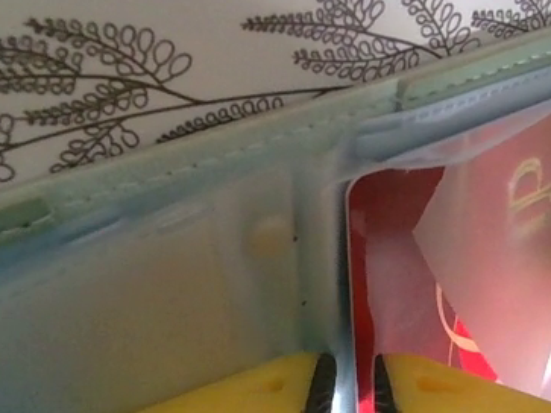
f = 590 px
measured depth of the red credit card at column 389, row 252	3.5 inches
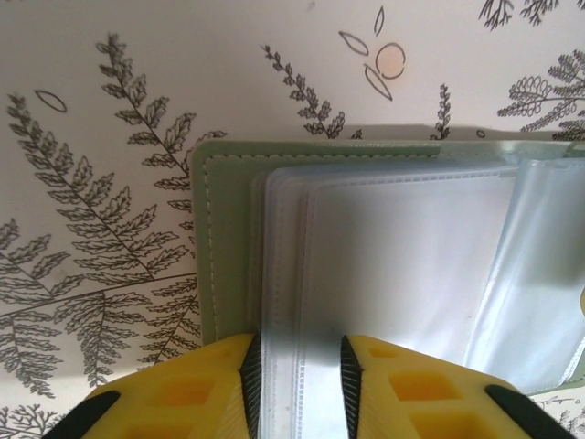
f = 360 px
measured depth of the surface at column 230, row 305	3.6 inches
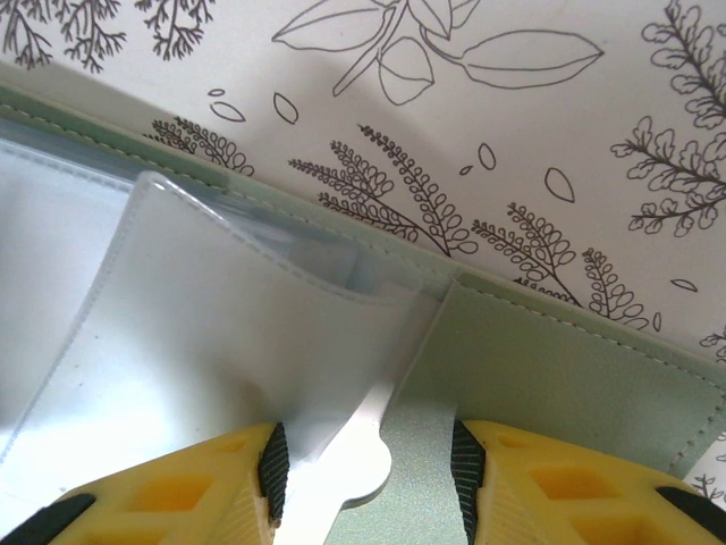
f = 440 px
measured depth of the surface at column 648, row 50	2.6 inches
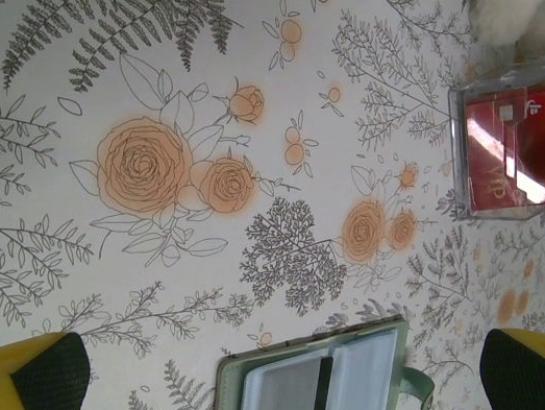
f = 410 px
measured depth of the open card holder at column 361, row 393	10.7 inches
